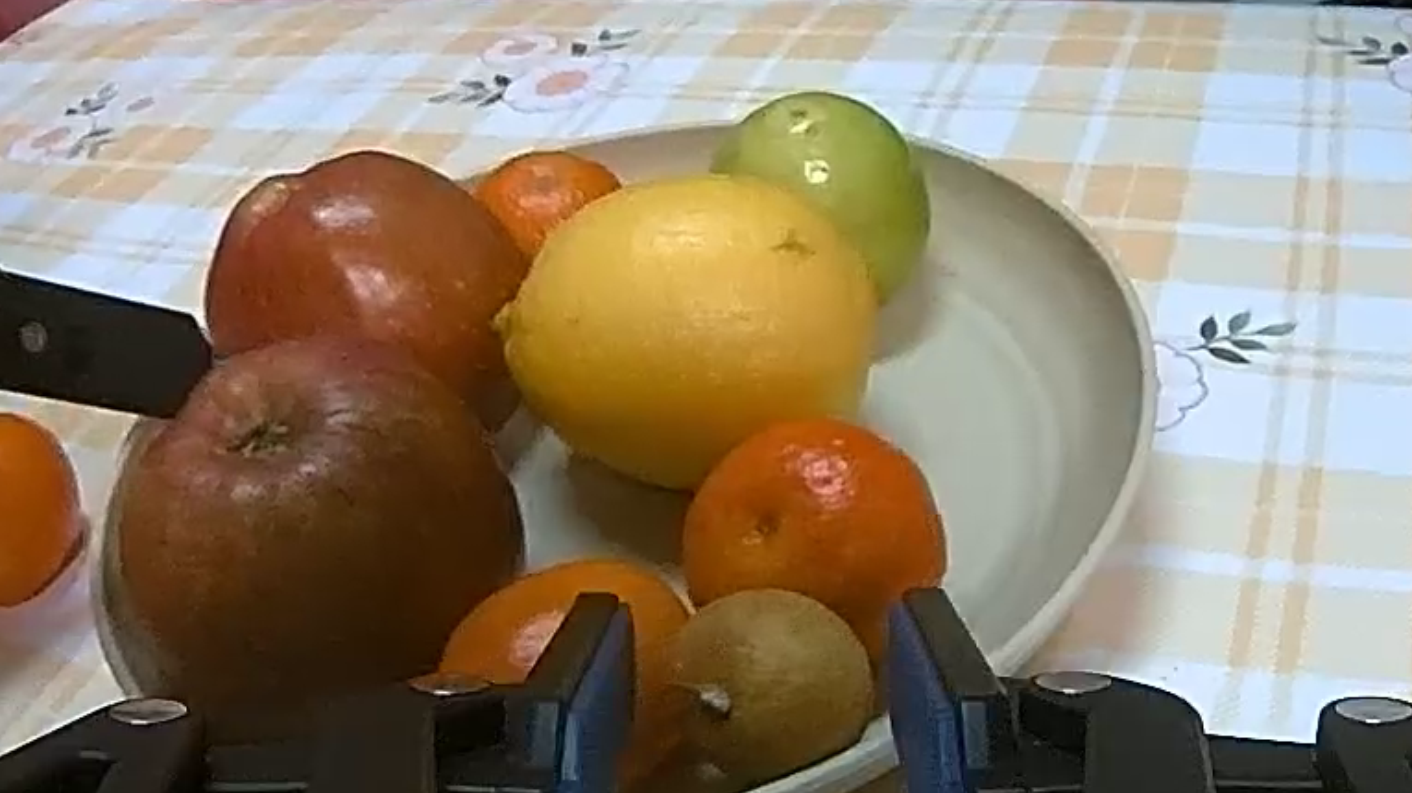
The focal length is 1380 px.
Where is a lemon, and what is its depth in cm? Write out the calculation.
Location: (691, 312)
Opposite edges: (525, 399), (852, 249)
Size in pixels = √((852 - 525)² + (399 - 249)²) = 360 px
Actual size ≈ 6.1 cm
Depth = focal length × actual size / size in pixels = 1380 × 6.1 / 360 = 23.4 cm
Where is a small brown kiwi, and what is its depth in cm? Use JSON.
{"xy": [774, 679], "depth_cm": 16.8}
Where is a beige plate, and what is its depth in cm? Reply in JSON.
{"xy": [1019, 378], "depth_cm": 25.8}
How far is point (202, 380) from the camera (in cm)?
21.2
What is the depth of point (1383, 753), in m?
0.081
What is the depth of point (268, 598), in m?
0.184
